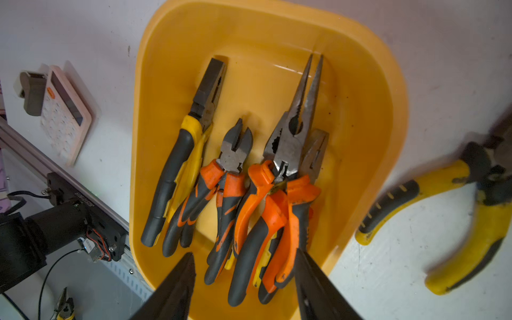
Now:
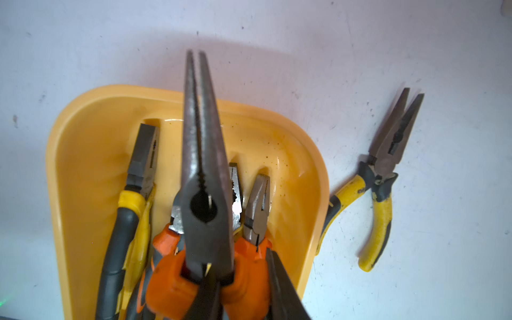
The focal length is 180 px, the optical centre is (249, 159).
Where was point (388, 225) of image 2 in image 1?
[495, 243]
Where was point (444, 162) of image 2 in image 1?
out of view
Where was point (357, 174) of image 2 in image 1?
[459, 158]
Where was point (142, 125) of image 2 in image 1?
[212, 59]
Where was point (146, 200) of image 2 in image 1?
[203, 132]
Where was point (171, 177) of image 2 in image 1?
[228, 118]
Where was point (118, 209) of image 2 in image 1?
[180, 130]
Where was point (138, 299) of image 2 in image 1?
[180, 215]
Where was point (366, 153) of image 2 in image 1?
[484, 131]
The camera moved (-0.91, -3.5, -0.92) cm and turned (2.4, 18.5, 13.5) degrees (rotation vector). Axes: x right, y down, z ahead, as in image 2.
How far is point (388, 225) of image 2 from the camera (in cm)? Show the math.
Match in image 1: (495, 243)
Lens distortion: small, but non-square pixels can throw off triangulation
Depth by eye ≈ 16.9 cm
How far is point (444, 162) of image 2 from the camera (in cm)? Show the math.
Match in image 1: out of view, so can't triangulate
Depth by eye ≈ 16.9 cm
